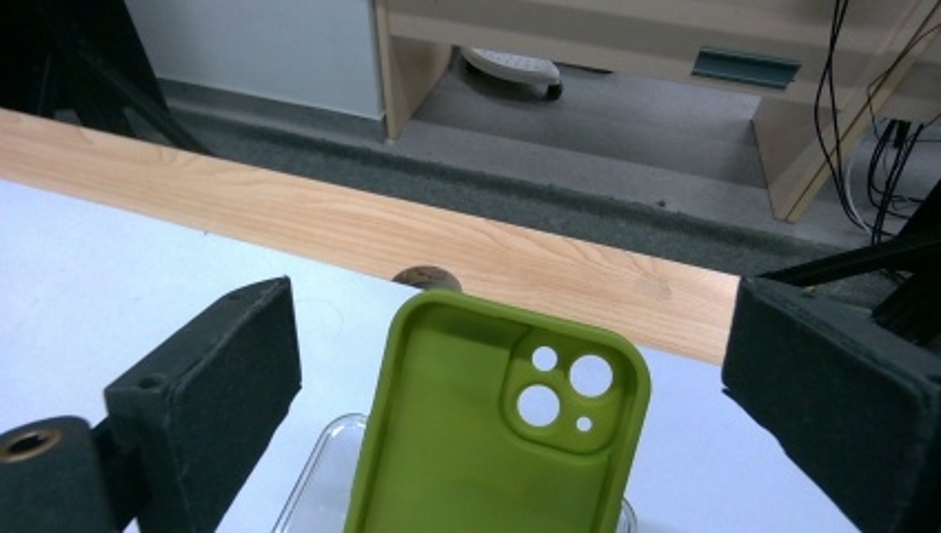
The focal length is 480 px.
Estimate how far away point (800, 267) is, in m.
0.992
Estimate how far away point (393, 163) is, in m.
1.477
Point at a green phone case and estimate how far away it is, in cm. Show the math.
Pixel: (476, 469)
Opposite edges: (374, 405), (629, 467)
Span in pixels = √((629 - 374)² + (467 - 405)²) = 262 px
Physical span ≈ 7.5 cm
Depth = focal length · physical span / span in pixels = 480 · 7.5 / 262 = 13.7 cm
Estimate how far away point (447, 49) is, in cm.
181.4
